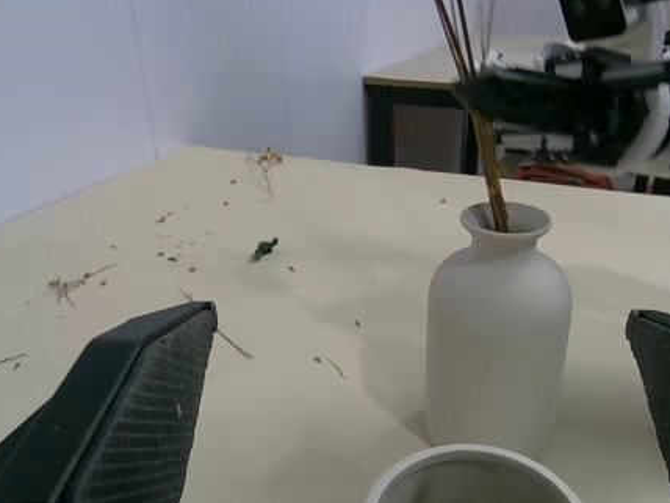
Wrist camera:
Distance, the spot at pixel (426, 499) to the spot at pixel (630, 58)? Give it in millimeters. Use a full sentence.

The real-world distance between the spot at pixel (426, 499) and the spot at pixel (630, 58) is approximately 252 mm.

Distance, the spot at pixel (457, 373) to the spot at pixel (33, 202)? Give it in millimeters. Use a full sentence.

The real-world distance between the spot at pixel (457, 373) and the spot at pixel (33, 202) is approximately 611 mm.

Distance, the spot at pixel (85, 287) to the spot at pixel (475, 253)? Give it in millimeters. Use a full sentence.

The real-world distance between the spot at pixel (85, 287) and the spot at pixel (475, 253) is approximately 366 mm.

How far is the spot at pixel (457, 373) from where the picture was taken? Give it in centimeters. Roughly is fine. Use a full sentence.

The spot at pixel (457, 373) sits 32 cm from the camera.

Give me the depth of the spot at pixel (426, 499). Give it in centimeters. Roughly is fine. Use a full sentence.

Along the camera's viewing axis, the spot at pixel (426, 499) is 19 cm out.

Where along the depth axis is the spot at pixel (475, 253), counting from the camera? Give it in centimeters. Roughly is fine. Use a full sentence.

Relative to the camera, the spot at pixel (475, 253) sits at a depth of 30 cm.

